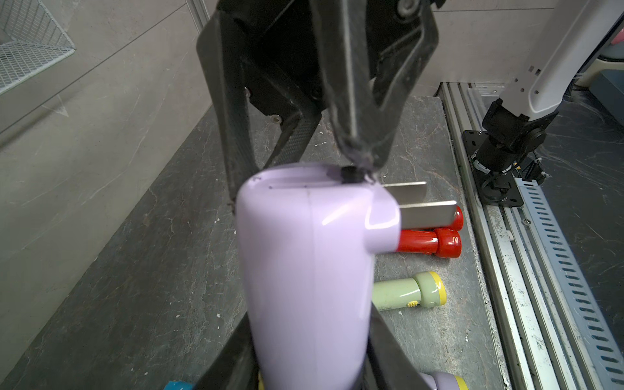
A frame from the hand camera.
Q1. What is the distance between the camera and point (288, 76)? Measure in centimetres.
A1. 11.6cm

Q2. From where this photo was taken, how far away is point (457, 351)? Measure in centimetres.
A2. 30.8cm

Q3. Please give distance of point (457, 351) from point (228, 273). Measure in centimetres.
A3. 37.4cm

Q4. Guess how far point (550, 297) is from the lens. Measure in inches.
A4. 13.1in

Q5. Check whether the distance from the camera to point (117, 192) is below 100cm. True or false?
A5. true

